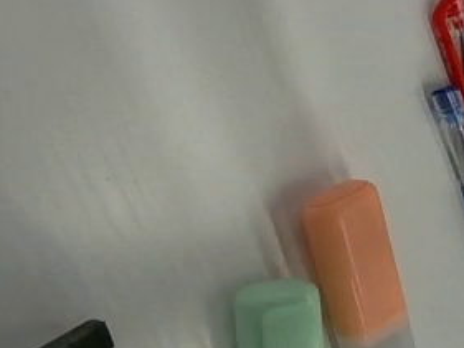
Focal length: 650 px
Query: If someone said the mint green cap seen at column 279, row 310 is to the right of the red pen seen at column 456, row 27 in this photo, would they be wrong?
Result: yes
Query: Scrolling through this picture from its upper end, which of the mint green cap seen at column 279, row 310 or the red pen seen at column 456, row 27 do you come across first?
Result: the red pen
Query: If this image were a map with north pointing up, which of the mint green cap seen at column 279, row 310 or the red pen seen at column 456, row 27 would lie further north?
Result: the red pen
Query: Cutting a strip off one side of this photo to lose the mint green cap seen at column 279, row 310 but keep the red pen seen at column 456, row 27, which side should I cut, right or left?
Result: left
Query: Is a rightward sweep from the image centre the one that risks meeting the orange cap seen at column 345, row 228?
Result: yes
